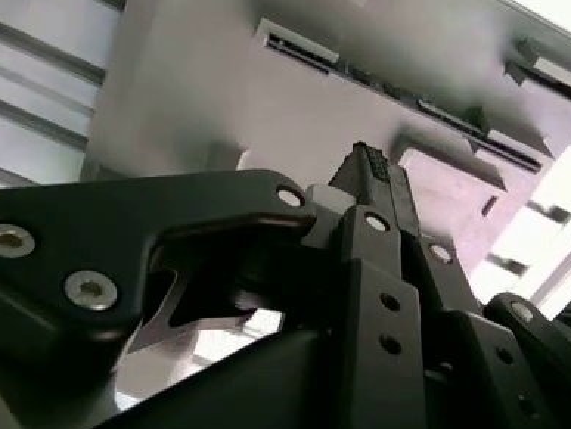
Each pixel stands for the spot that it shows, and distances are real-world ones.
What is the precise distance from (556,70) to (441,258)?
0.150m

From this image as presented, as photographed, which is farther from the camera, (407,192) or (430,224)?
(430,224)

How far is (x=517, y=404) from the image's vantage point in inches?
3.28

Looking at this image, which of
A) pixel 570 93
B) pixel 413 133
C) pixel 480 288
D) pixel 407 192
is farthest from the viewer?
pixel 480 288

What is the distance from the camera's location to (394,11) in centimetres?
25.6

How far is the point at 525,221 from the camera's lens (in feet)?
1.019

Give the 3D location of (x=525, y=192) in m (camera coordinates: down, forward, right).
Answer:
(-0.011, 0.293, 0.124)

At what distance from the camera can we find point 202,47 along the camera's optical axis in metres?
0.274

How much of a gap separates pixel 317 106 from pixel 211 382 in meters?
0.220

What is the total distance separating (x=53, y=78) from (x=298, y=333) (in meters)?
0.253

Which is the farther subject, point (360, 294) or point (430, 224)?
point (430, 224)

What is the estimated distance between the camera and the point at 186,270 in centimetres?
10.6

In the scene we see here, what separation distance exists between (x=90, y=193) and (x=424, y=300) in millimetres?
65

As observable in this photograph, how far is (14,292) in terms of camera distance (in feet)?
0.238

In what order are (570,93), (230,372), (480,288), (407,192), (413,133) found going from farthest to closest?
(480,288) > (413,133) > (570,93) > (407,192) > (230,372)

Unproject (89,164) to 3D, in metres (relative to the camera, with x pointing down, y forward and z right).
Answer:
(-0.026, 0.314, -0.102)

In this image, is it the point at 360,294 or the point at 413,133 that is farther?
the point at 413,133

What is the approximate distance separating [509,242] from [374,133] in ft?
0.341

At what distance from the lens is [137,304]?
80mm

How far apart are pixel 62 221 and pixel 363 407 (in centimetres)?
5.0

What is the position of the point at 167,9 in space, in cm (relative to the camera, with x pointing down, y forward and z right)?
(-9.2, 26.7, -5.3)

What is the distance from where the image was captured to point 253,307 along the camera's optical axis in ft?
0.385

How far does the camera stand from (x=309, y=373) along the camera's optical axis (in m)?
0.084
